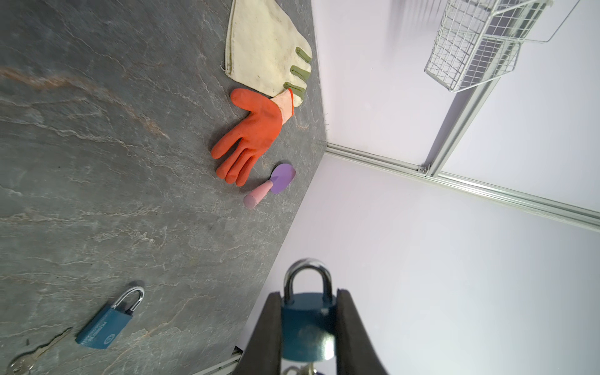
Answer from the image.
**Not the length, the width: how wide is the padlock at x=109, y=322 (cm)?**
3.4

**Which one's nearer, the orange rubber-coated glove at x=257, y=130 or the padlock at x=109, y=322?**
padlock

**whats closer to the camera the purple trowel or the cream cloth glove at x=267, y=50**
cream cloth glove

